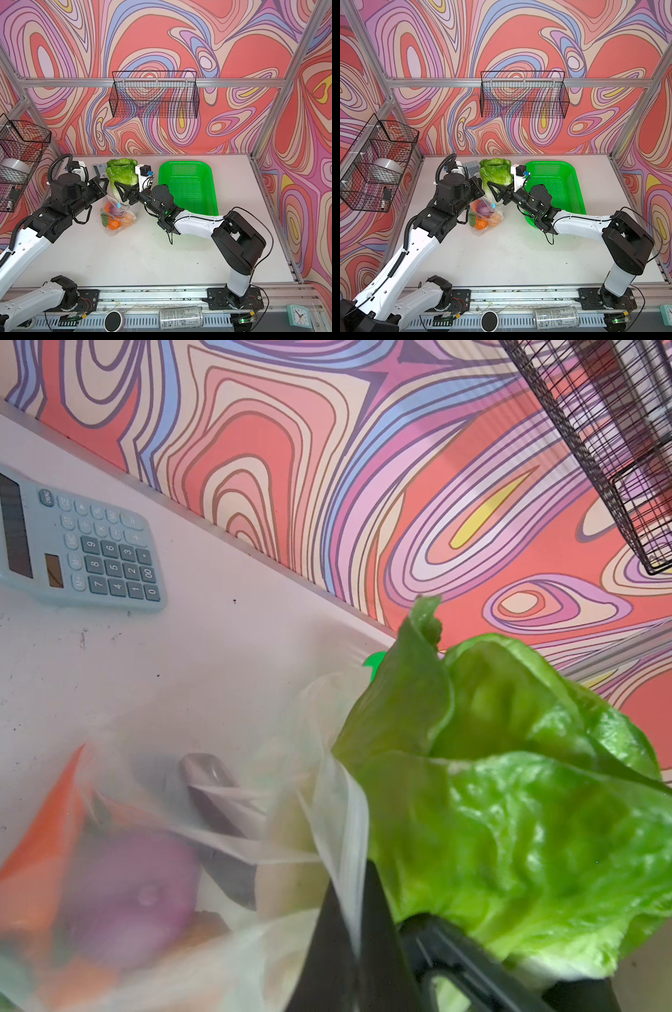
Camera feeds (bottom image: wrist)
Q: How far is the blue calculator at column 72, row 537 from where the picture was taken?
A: 37.2 centimetres
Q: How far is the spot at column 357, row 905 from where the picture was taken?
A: 7.7 centimetres
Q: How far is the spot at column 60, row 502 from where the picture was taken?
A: 37.8 centimetres
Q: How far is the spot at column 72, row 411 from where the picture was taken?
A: 44.0 centimetres
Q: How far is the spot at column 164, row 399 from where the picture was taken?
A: 43.0 centimetres
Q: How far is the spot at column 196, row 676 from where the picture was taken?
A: 42.3 centimetres
